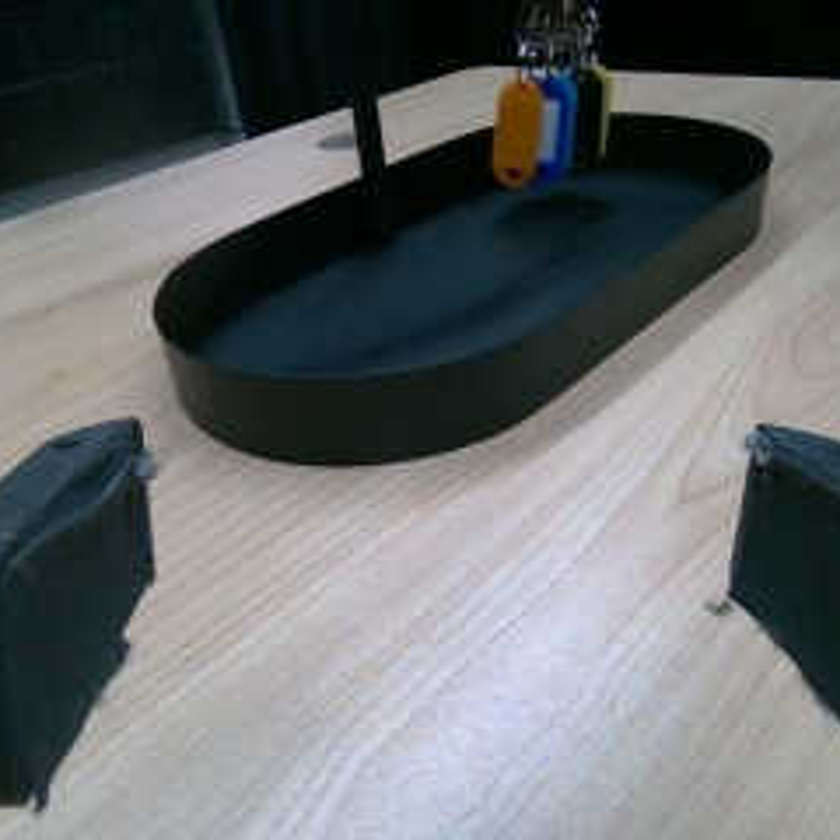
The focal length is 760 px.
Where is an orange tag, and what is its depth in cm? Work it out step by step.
Position in the image: (519, 106)
Edge pixels: (513, 184), (522, 83)
Apparent size = sqrt((522 - 513)**2 + (184 - 83)**2) = 101 px
True size ~ 4.6 cm
Distance from the camera = focal length * true size / apparent size = 760 * 4.6 / 101 = 34.6 cm
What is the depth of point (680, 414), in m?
0.231
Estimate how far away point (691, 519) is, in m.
0.194
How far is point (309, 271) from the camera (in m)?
0.352
